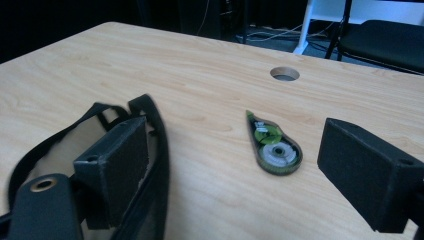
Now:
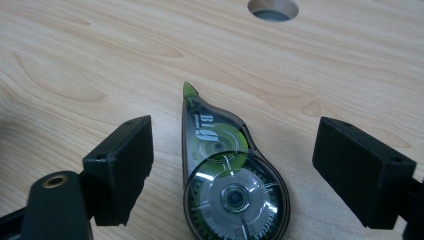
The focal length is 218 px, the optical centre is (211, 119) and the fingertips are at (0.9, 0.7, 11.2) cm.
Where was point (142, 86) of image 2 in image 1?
[222, 113]
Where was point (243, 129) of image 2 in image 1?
[278, 127]
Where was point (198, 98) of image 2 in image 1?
[254, 116]
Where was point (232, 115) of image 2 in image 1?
[272, 122]
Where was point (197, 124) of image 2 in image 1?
[256, 126]
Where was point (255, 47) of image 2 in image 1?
[277, 94]
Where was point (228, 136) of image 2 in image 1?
[271, 130]
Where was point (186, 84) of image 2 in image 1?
[247, 110]
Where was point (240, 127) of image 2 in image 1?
[276, 127]
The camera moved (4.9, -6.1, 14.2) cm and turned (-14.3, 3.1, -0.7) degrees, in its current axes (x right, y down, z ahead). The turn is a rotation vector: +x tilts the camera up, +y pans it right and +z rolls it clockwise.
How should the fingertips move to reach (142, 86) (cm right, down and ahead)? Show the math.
In image 1: (222, 113)
Lens distortion: small
With the camera's turn undone = (222, 113) rotated by (14.3, -3.1, 0.7) degrees = (211, 57)
Parallax in x = 211 − 142 = 69 px
Pixels from centre = 211 − 211 = 0 px
Depth = (focal length × move right − pixels from centre × move ahead) / parallax = (218 × 4.9 − 0 × 14.2) / 69 = (1068.2 − 0) / 69 = 1068.2 / 69 = 15.5 cm
Right of the camera = (x − centre x) × depth / focal length = (142 − 211) × 15.5 / 218 = -4.9 cm
Down from the camera = (y − centre y) × depth / focal length = (86 − 119) × 15.5 / 218 = -2.3 cm
From the fingertips = (right, down, depth) − fingertips = (-4.9, -2.3, 15.5) − (0.9, 0.7, 11.2) = (-5.8, -3.0, 4.3) cm
Would the fingertips close on that exact spot? no
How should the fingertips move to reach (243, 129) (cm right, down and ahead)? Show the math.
In image 1: (278, 127)
Lens distortion: small
With the camera's turn undone = (278, 127) rotated by (14.3, -3.1, 0.7) degrees = (267, 73)
Parallax in y = 73 − 129 = -56 px
Pixels from centre = 73 − 119 = -46 px
Depth = (focal length × move down − pixels from centre × move ahead) / parallax = (218 × (-6.1) − (-46) × 14.2) / (-56) = (-1329.8 − (-653.2)) / (-56) = -676.6 / (-56) = 12.1 cm
Right of the camera = (x − centre x) × depth / focal length = (243 − 211) × 12.1 / 218 = 1.8 cm
Down from the camera = (y − centre y) × depth / focal length = (129 − 119) × 12.1 / 218 = 0.6 cm
From the fingertips = (right, down, depth) − fingertips = (1.8, 0.6, 12.1) − (0.9, 0.7, 11.2) = (0.9, -0.1, 0.9) cm
Would the fingertips close on that exact spot? maybe
